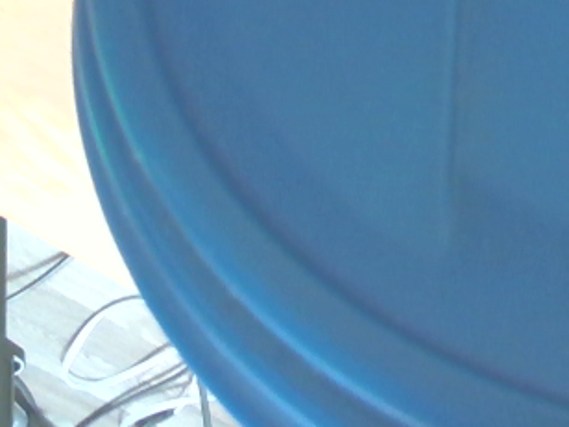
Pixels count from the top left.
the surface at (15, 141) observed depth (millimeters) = 375
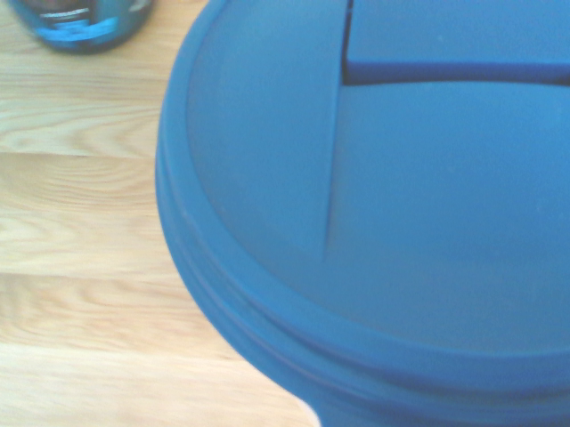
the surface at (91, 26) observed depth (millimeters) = 459
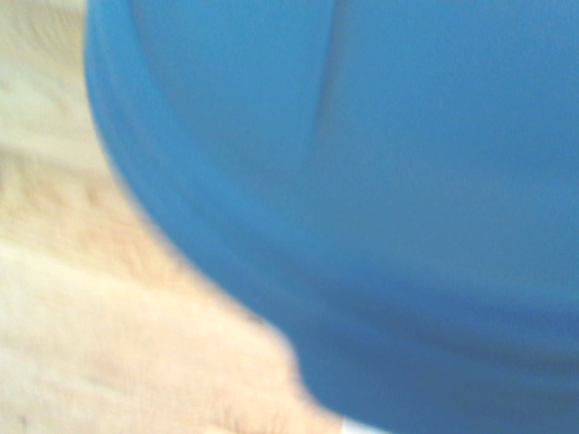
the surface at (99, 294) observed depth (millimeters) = 272
